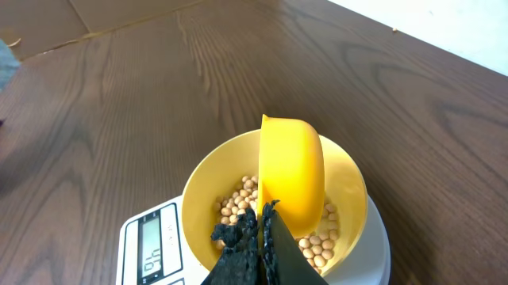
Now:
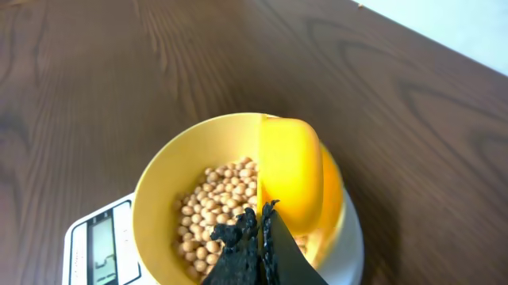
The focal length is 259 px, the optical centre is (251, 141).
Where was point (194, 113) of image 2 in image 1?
[232, 129]
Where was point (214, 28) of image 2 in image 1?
[253, 53]
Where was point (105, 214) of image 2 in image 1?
[153, 214]
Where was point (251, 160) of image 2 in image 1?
hidden
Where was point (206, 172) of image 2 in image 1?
[243, 179]
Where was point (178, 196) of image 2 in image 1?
[218, 199]
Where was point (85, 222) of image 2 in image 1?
[136, 220]
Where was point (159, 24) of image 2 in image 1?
[204, 51]
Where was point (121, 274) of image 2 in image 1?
[166, 266]
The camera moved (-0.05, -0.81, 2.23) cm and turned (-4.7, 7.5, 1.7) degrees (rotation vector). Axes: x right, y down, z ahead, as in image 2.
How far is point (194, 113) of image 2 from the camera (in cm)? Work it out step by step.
In image 1: (232, 129)
Lens distortion: small
Corrected for the turn = (232, 129) rotated by (4.7, -7.5, -1.7) degrees = (196, 108)
Shift in y = 108 − 113 = -5 px, too small to triangulate
Estimated depth ≈ 31.3 cm
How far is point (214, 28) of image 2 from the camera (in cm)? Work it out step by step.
In image 1: (253, 53)
Lens distortion: small
Corrected for the turn = (253, 53) rotated by (4.7, -7.5, -1.7) degrees = (215, 28)
Shift in x = 215 − 214 = 1 px, too small to triangulate
Estimated depth ≈ 44.5 cm
